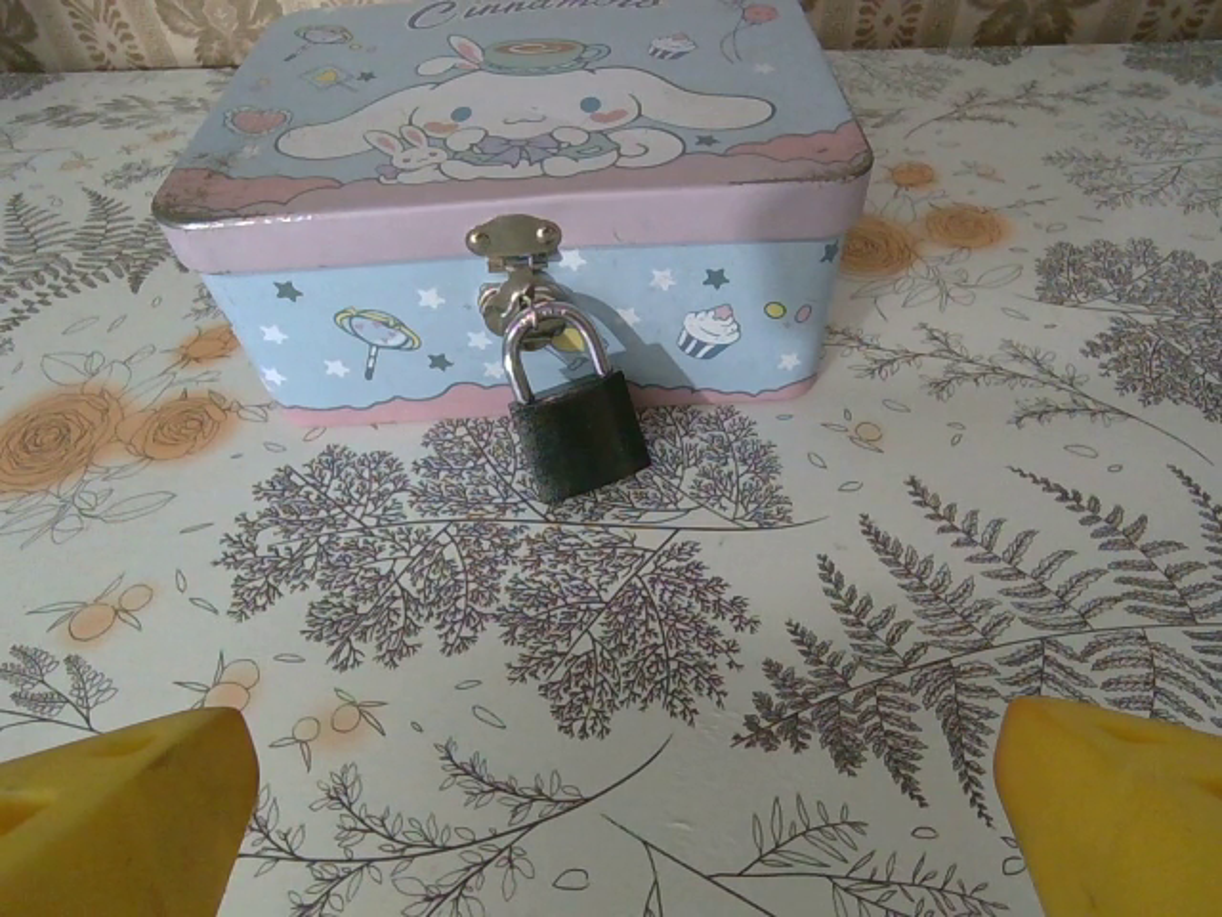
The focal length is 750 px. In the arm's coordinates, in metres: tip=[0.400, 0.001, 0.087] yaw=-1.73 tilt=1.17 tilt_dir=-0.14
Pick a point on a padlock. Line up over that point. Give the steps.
Padlock: at (579, 436)
Where the gripper would land: (642, 880)
Gap right in the picture ≈ -0.012 m
Gap up in the picture ≈ 0.102 m
Picture right, in the arm's axes = (cos(yaw), sin(yaw)) = (cos(-1.73), sin(-1.73)) = (-0.159, -0.987)
Picture up, in the arm's axes = (-sin(yaw), cos(yaw)) = (0.987, -0.159)
Move = gap right × picture right + gap up × picture up = -0.012 × (-0.159, -0.987) + 0.102 × (0.987, -0.159) = (0.103, -0.004) m
Goal = tip + move = (0.400, 0.001) + (0.103, -0.004) = (0.503, -0.003) m
Length of the move = √(0.103² + (-0.004)²) = 0.103 m
Already lined up (within 0.02 m)? 0.103 ≥ 0.02, so no
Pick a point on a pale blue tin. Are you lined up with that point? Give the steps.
Pale blue tin: at (344, 289)
Where the gripper would land: (642, 880)
Gap right in the picture ≈ -0.070 m
Gap up in the picture ≈ 0.125 m
Picture right, in the arm's axes = (cos(yaw), sin(yaw)) = (cos(-1.73), sin(-1.73)) = (-0.159, -0.987)
Picture up, in the arm's axes = (-sin(yaw), cos(yaw)) = (0.987, -0.159)
Move = gap right × picture right + gap up × picture up = -0.070 × (-0.159, -0.987) + 0.125 × (0.987, -0.159) = (0.135, 0.049) m
Goal = tip + move = (0.400, 0.001) + (0.135, 0.049) = (0.535, 0.050) m
Length of the move = √(0.135² + 0.049²) = 0.144 m
Lined up (within 0.02 m)? 0.144 ≥ 0.02, so no
